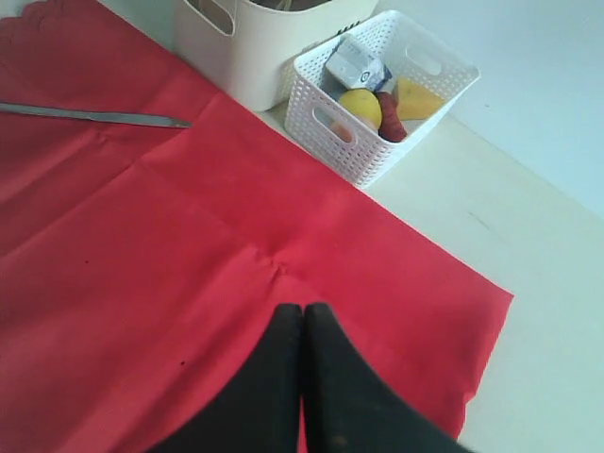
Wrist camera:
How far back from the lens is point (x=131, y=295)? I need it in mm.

It's 390 millimeters away.

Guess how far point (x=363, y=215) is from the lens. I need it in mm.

The camera is 491 millimeters from point (x=363, y=215).

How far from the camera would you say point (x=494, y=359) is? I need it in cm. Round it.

Looks like 45 centimeters.

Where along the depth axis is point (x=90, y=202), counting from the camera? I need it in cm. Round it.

It's 43 centimeters away.

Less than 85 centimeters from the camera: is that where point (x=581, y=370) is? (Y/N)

Y.

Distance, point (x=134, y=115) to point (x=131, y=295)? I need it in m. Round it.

Roughly 0.21 meters in a straight line.

